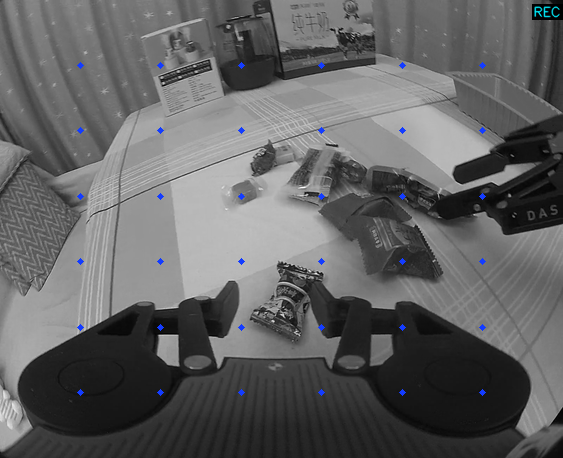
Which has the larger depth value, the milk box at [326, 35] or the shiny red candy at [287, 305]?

milk box

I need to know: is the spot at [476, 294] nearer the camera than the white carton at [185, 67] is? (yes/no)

Yes.

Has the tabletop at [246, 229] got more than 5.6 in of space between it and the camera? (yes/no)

Yes.

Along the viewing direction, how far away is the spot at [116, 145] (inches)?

17

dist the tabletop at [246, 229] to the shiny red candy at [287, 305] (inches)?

4

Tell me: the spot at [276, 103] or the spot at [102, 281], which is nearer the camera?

spot at [102, 281]

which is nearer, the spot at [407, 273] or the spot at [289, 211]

spot at [407, 273]

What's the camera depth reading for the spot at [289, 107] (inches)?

16

